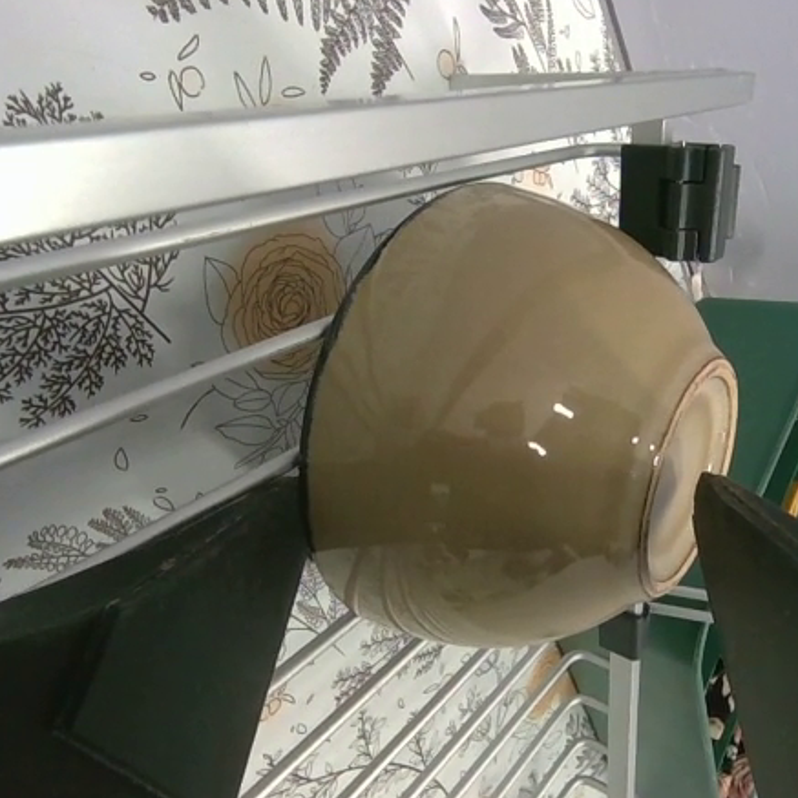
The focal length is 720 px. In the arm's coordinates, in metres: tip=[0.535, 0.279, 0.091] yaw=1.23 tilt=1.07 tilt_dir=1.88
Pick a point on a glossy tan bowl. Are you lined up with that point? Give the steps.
Glossy tan bowl: pixel (504, 426)
Where the gripper would land if lowered vertically: (498, 489)
Error right in the picture ≈ -0.018 m
Error up in the picture ≈ 0.021 m
Picture right, in the arm's axes = (cos(yaw), sin(yaw)) = (cos(1.23), sin(1.23)) = (0.334, 0.942)
Picture up, in the arm's axes = (-sin(yaw), cos(yaw)) = (-0.942, 0.334)
Move = error right × picture right + error up × picture up = -0.018 × (0.334, 0.942) + 0.021 × (-0.942, 0.334) = (-0.026, -0.010) m
Goal = tip + move = (0.535, 0.279) + (-0.026, -0.010) = (0.509, 0.269) m
Length of the move = √((-0.026)² + (-0.010)²) = 0.028 m
Lined up (within 0.02 m)? 0.028 ≥ 0.02, so no
